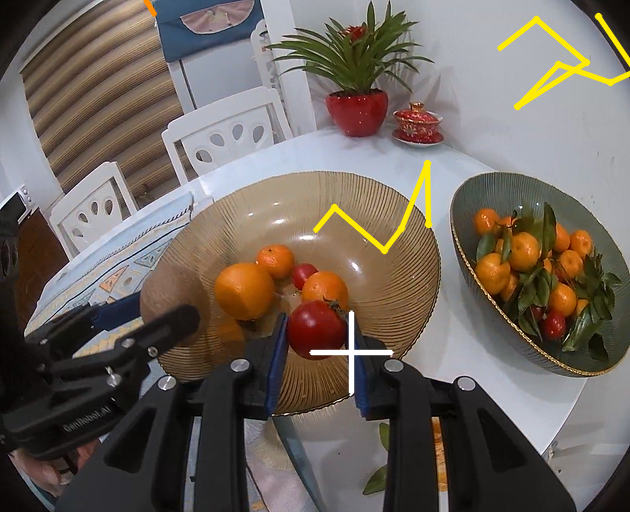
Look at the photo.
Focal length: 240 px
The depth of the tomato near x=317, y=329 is 11 centimeters.
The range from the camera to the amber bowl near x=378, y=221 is 25 centimeters.
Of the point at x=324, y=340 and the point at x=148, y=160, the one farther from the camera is the point at x=148, y=160.
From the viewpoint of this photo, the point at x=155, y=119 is 122 centimeters away.
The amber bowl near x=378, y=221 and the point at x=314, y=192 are 9 centimeters apart.
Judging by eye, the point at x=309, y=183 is 29 centimeters from the camera.
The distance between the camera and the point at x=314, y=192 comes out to 29 centimeters.
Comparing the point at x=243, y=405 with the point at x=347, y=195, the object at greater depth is the point at x=347, y=195.
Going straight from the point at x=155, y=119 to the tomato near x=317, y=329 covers 189 centimeters.
